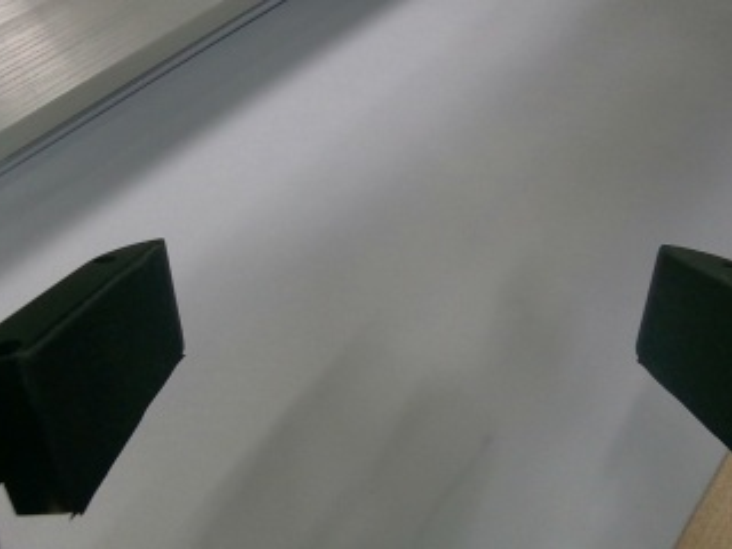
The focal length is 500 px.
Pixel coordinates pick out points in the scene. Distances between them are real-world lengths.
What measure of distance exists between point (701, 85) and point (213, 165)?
0.19m

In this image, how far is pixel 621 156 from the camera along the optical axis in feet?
0.58

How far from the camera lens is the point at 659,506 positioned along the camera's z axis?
11.6 centimetres

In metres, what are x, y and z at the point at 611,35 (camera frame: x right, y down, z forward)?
(0.107, -0.104, 0.212)

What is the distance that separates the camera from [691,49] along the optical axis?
204mm

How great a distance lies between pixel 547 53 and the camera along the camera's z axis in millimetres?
208

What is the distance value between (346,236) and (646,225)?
0.10 meters

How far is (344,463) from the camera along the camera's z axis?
4.96 inches

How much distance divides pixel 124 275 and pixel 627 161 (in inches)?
6.57

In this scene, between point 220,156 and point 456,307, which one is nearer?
point 456,307

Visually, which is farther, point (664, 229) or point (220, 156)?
point (220, 156)

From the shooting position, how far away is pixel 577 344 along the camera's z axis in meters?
0.14

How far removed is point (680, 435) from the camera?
12.4 cm

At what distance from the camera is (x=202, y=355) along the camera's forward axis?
0.475 ft

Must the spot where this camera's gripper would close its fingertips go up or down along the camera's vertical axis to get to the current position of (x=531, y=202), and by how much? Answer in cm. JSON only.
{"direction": "up", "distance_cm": 2.6}

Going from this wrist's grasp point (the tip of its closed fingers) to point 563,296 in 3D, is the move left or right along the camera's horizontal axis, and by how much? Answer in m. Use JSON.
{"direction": "right", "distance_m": 0.047}

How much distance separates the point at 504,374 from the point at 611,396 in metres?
0.03

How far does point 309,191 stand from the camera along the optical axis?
0.18 metres

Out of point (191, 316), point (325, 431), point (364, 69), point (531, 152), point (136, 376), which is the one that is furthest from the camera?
point (364, 69)

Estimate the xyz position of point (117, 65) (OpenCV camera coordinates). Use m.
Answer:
(-0.099, -0.083, 0.198)

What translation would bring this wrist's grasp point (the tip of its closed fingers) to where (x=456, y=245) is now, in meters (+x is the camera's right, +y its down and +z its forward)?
(0.017, -0.011, 0.048)

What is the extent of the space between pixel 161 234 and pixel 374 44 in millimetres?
124

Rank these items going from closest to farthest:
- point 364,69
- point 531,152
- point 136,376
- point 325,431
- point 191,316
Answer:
point 136,376 < point 325,431 < point 191,316 < point 531,152 < point 364,69

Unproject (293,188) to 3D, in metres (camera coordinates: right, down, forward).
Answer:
(-0.026, -0.030, 0.177)

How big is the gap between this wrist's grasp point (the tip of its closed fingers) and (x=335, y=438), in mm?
49

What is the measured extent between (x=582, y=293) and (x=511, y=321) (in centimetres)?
2.4
